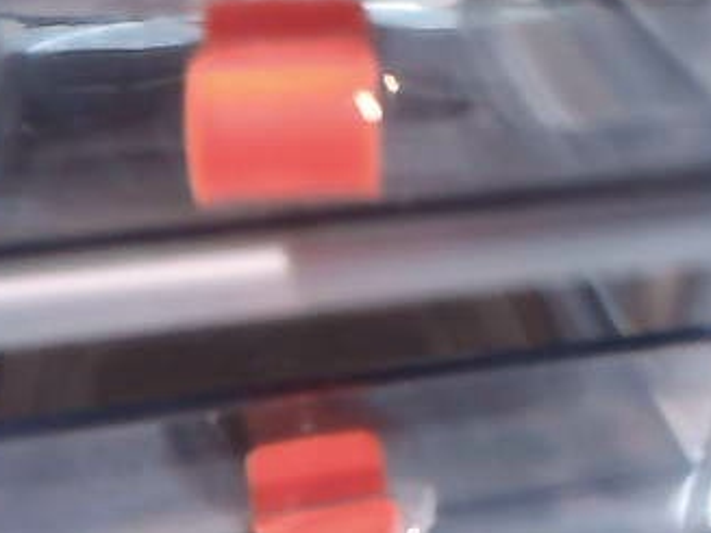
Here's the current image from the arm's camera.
**camera to point (562, 186) distance pls**
Point (562, 186) is at a depth of 0.101m.

**From this vantage point, how far off is point (107, 436)?**
Point (107, 436) has a depth from the camera of 0.111m.

**What's the camera's distance to point (379, 444)?**
The distance between the lens and point (379, 444) is 0.112m.

